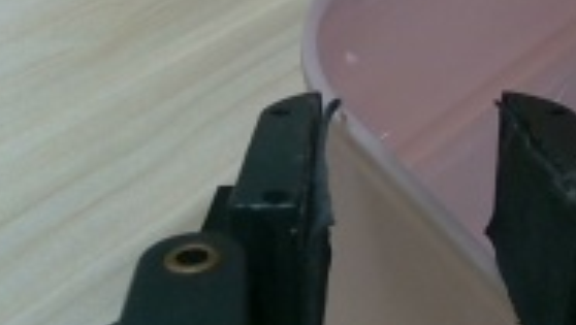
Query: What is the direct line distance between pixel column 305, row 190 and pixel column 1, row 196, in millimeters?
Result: Approx. 195 millimeters.
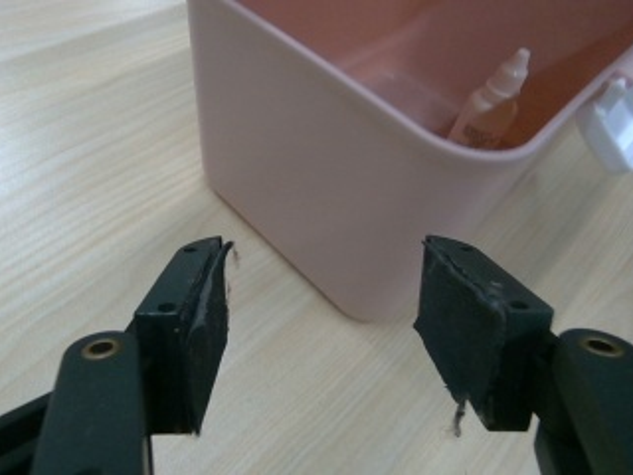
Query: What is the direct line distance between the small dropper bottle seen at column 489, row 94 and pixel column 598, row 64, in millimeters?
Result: Approx. 65 millimeters.
